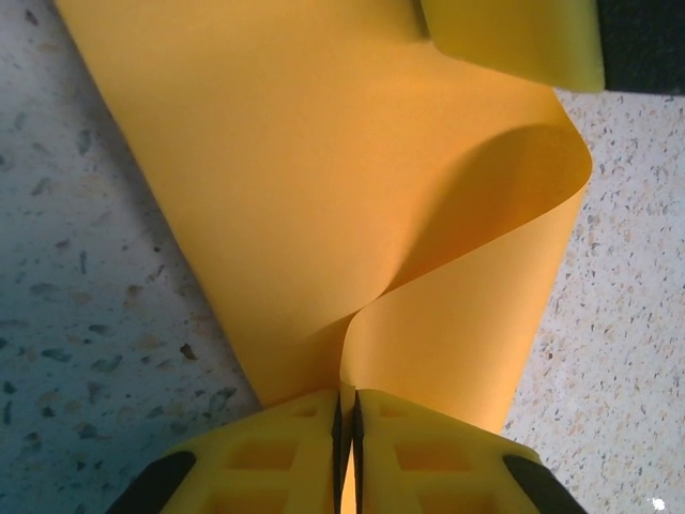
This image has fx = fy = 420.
What's the distance between the gripper's fingertips and the paper at pixel (321, 193) in cm? around 4.8cm
